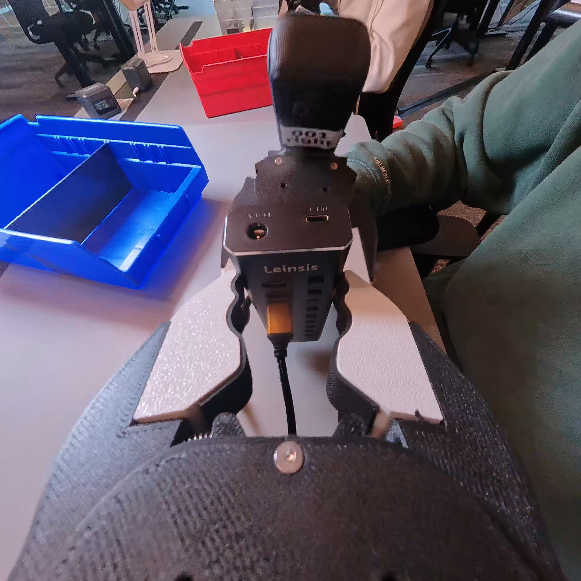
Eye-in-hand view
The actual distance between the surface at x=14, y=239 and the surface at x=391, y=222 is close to 16.6 inches.
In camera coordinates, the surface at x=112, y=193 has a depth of 15.4 inches.
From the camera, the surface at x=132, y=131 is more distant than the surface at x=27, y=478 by 5.1 inches.
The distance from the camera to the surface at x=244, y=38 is 26.3 inches.
